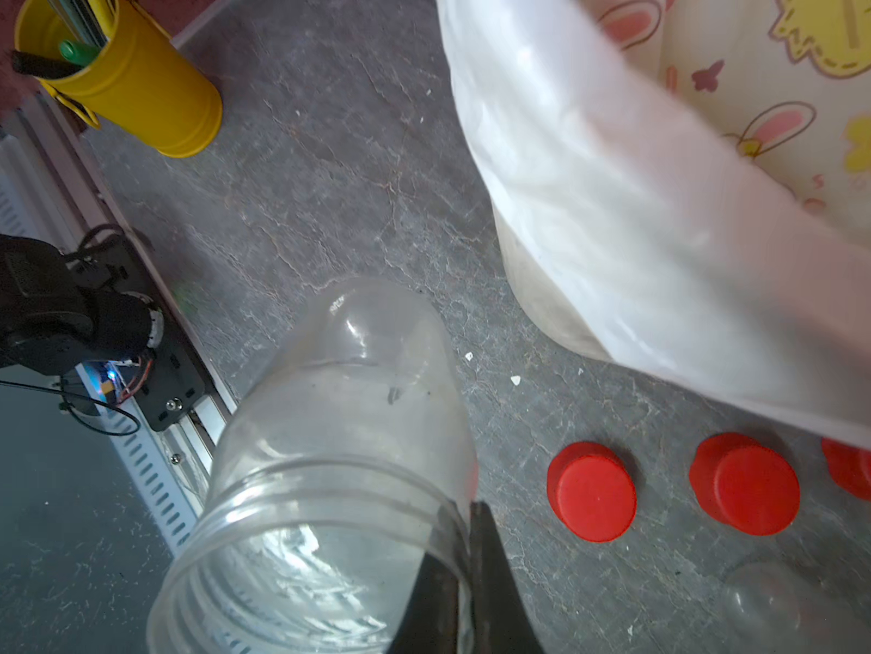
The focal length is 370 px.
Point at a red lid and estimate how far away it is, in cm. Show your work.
Position in the image: (590, 480)
Edge pixels: (562, 521), (622, 463)
Span in pixels = √((622 − 562)² + (521 − 463)²) = 83 px
Actual span ≈ 6.6 cm
Distance = focal length × actual span ÷ span in pixels = 370 × 6.6 ÷ 83 = 29.4 cm
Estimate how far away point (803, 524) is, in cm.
30.9
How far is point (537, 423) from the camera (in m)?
0.34
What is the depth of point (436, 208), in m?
0.37
